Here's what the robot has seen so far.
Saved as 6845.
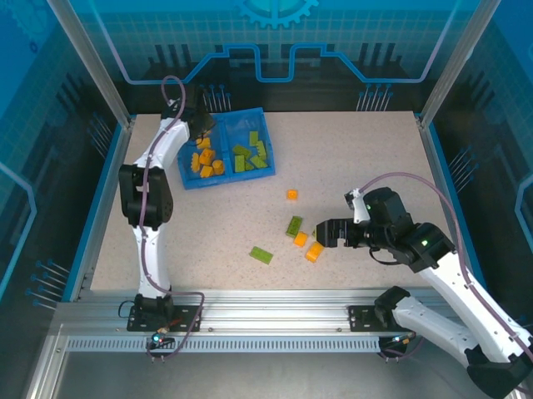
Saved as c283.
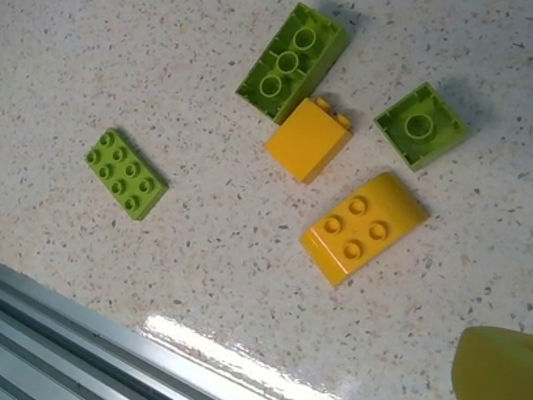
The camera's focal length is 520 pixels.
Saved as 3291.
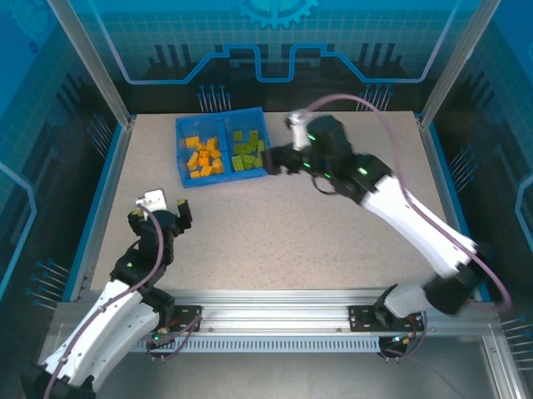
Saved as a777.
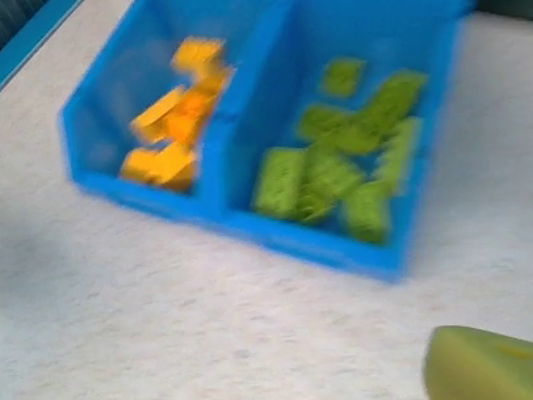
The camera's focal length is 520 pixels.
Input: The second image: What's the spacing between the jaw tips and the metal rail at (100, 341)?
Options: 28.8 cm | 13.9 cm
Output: 28.8 cm
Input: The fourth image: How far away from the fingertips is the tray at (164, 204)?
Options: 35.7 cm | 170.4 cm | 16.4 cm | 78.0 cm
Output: 35.7 cm
